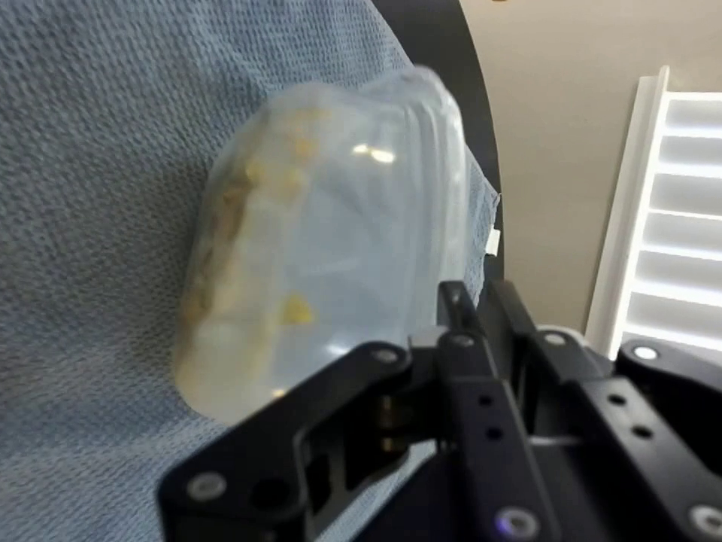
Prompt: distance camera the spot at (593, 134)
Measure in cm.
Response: The depth is 103.1 centimeters.

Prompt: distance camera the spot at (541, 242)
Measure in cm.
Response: The depth is 104.2 centimeters.

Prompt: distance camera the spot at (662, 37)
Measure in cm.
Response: The depth is 100.8 centimeters.

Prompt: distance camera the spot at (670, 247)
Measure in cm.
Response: The depth is 95.8 centimeters.

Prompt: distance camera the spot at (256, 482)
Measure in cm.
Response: The depth is 8.6 centimeters.

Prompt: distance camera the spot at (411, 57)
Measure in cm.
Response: The depth is 44.7 centimeters.

